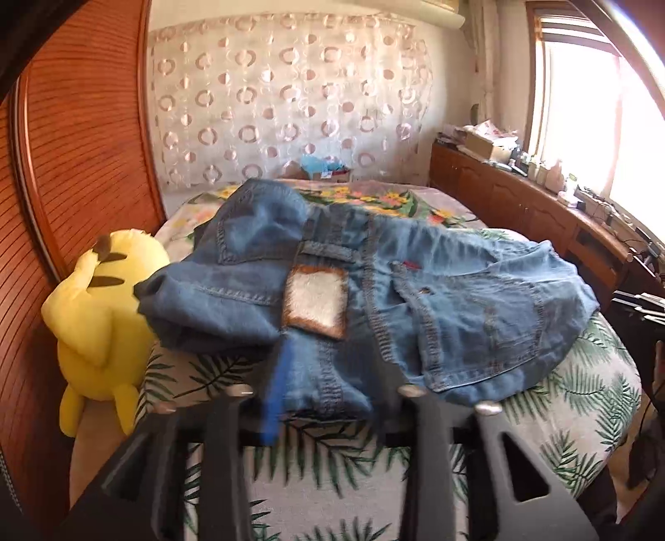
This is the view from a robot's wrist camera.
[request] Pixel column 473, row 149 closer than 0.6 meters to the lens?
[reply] No.
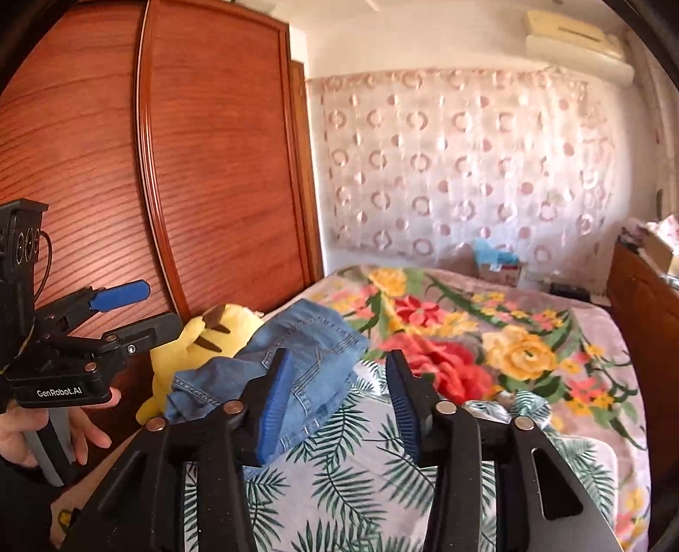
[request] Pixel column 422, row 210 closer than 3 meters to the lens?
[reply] Yes.
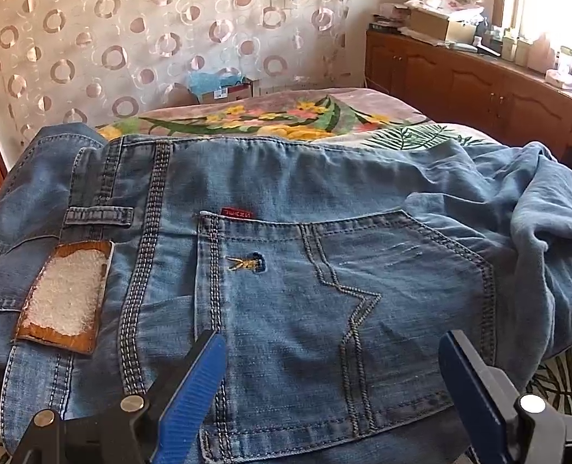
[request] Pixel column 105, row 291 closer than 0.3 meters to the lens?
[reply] Yes.
